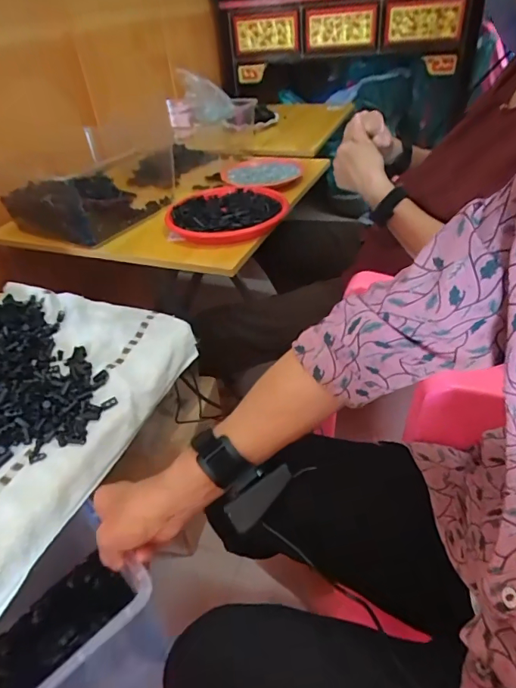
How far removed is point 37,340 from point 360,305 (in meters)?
0.449

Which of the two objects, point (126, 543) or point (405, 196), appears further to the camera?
point (405, 196)

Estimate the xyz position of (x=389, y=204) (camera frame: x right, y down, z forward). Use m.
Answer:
(0.201, -0.213, 0.674)

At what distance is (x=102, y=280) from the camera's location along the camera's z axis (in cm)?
109.0

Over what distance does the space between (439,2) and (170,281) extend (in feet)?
4.536

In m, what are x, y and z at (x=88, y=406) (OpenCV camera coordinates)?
(-0.191, 0.070, 0.497)

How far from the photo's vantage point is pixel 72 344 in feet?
1.956

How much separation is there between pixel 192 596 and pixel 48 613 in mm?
326

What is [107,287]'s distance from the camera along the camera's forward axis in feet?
3.654

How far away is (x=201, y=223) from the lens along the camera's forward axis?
83.0 cm

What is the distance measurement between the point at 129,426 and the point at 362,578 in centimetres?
31.2

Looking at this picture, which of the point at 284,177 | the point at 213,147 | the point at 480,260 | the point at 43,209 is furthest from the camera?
the point at 213,147

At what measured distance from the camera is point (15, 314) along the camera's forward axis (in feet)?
2.118

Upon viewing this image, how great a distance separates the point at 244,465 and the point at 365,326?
16.6cm

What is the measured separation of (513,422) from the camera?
0.316 m

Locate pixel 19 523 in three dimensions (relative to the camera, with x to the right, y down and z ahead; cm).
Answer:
(-21.9, 16.5, 40.6)

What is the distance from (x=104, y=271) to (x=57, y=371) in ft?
1.830

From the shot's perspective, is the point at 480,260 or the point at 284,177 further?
the point at 284,177

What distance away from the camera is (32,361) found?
56.4 cm

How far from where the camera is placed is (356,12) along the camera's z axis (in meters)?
1.572

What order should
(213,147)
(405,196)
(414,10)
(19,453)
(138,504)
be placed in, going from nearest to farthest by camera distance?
1. (138,504)
2. (19,453)
3. (405,196)
4. (213,147)
5. (414,10)

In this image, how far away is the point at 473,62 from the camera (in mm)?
1695

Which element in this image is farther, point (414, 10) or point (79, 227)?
point (414, 10)
